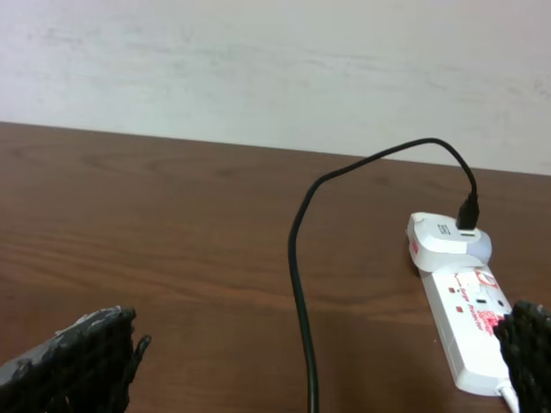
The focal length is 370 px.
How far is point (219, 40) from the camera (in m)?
0.55
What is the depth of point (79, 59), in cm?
56.2
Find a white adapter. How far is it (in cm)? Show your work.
Position in the image: (449, 250)
Opposite edges: (435, 322), (505, 299)
Size in pixels = sqrt((505 - 435)^2 + (322 - 299)^2) = 74 px
Actual size ≈ 6.7 cm
Distance = focal length * actual size / size in pixels = 370 * 6.7 / 74 = 33.5 cm
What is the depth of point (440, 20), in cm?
52.1
